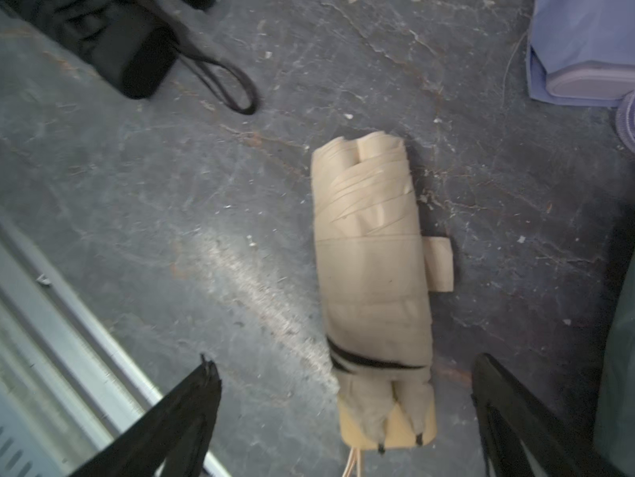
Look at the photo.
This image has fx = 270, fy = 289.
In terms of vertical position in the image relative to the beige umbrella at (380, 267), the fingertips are further down.
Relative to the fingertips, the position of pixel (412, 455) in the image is lower.
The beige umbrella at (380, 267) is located 2.1 in from the end effector's fingertips.
